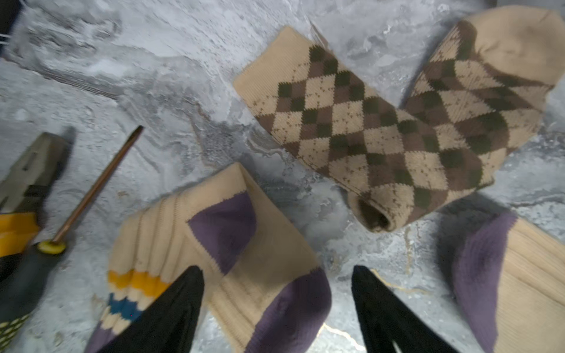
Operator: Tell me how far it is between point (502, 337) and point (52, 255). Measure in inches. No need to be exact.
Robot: Roughly 12 inches
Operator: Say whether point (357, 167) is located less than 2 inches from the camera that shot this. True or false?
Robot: False
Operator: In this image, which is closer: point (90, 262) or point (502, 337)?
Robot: Point (502, 337)
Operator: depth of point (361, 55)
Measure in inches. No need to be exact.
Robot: Roughly 6 inches
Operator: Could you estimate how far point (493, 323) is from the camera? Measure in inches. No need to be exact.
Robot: Roughly 5 inches
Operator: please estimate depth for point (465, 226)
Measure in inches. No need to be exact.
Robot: Roughly 5 inches
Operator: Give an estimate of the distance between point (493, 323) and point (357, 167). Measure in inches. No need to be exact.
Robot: Roughly 5 inches
